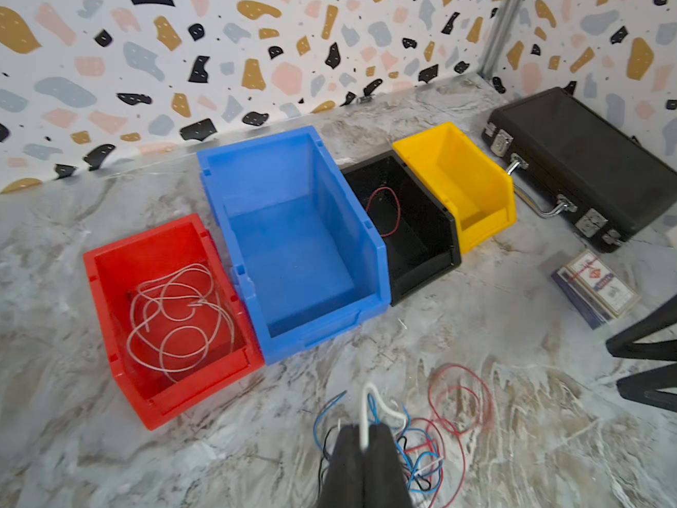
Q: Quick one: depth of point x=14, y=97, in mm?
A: 447 mm
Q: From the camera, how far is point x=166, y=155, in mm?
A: 583 mm
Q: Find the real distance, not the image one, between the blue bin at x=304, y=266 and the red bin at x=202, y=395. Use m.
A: 0.187 m
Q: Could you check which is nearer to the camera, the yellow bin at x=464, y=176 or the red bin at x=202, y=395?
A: the red bin
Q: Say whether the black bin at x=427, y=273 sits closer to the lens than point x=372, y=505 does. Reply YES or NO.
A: NO
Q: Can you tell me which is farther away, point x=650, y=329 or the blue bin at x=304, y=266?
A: the blue bin at x=304, y=266
